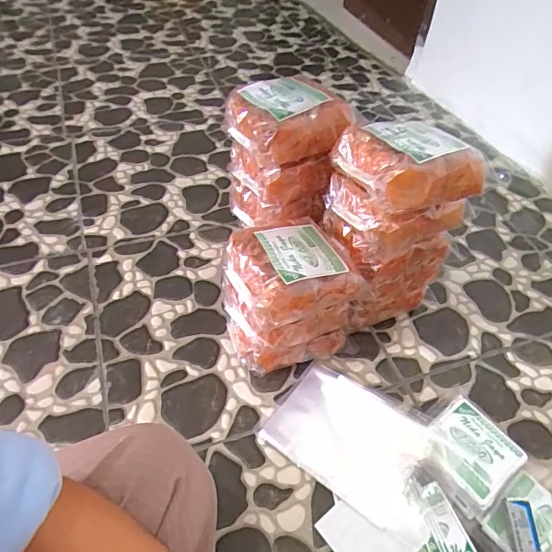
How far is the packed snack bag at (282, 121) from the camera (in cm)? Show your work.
Edges: (225, 119), (355, 119)
Real size ~ 17.2 cm
Size in the image = 355 - 225 = 130 px
Focal length ~ 440 px
Distance from the camera = focal length * real size / size in the image = 440 * 17.2 / 130 = 58.2 cm
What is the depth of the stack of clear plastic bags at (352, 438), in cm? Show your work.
Edges: (272, 412), (421, 524)
Real size ~ 23.9 cm
Size in the image = sqrt((421 - 272)**2 + (524 - 412)**2) = 186 px
Distance from the camera = focal length * real size / size in the image = 440 * 23.9 / 186 = 56.5 cm
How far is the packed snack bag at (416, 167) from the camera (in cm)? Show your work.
Edges: (335, 169), (478, 151)
Real size ~ 17.1 cm
Size in the image = sqrt((478 - 335)**2 + (169 - 151)**2) = 144 px
Distance from the camera = focal length * real size / size in the image = 440 * 17.1 / 144 = 52.3 cm
